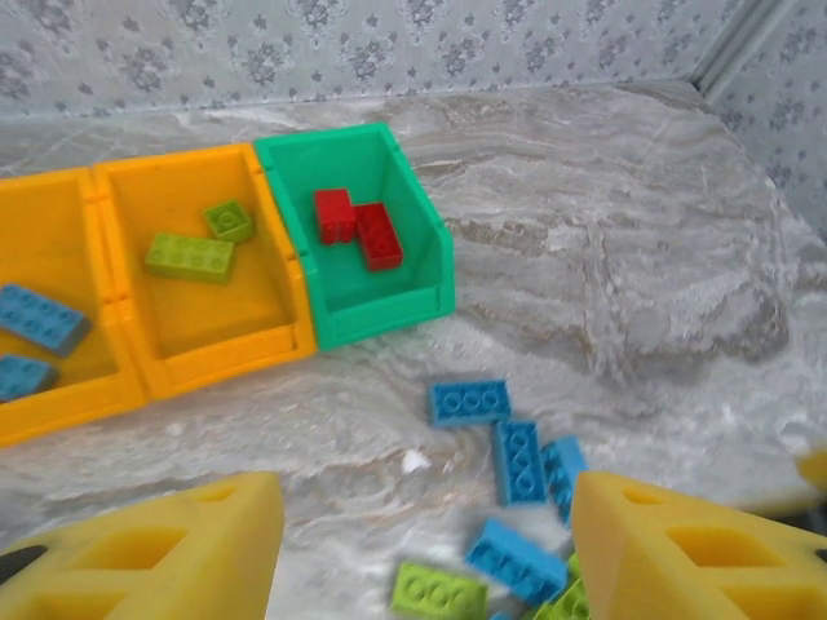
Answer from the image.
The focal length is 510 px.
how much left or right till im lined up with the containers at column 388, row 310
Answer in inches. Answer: left by 1.2 in
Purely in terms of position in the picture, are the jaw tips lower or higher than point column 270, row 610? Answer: higher
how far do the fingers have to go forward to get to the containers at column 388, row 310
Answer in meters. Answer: 0.297 m
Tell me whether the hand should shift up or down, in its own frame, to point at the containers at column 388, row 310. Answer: down
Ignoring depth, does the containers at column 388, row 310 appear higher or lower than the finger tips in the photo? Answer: higher
